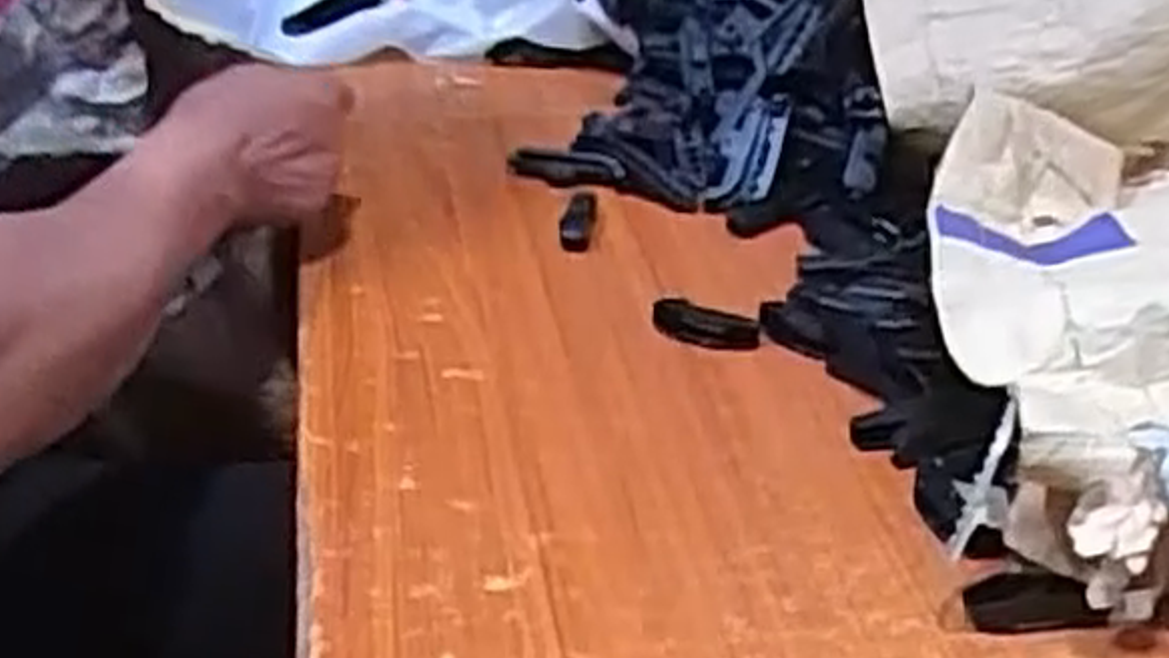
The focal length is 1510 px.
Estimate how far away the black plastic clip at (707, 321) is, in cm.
73.7
